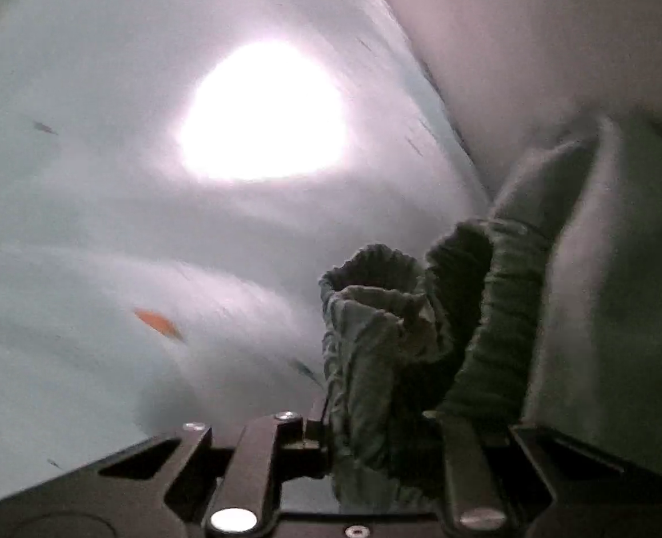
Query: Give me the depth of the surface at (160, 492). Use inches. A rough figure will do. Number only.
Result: 2
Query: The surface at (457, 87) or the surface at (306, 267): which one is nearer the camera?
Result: surface at (457, 87)
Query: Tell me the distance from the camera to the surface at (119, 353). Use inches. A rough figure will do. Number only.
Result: 20
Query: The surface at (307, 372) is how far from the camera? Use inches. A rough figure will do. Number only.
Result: 19
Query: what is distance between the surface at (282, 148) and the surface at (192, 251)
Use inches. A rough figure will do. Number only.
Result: 6
